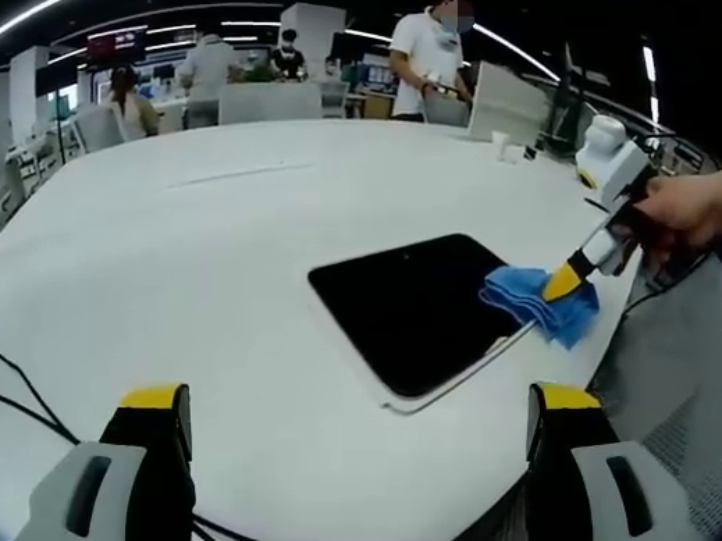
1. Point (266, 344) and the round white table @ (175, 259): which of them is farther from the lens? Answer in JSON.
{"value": "round white table @ (175, 259)"}
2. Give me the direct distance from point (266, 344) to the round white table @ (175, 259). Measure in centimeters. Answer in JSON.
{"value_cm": 16.8}
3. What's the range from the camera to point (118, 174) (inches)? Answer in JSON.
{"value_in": 20.6}
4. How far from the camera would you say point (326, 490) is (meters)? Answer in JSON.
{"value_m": 0.136}
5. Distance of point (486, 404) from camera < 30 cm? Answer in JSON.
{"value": true}
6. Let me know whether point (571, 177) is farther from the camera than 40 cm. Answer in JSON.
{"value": true}
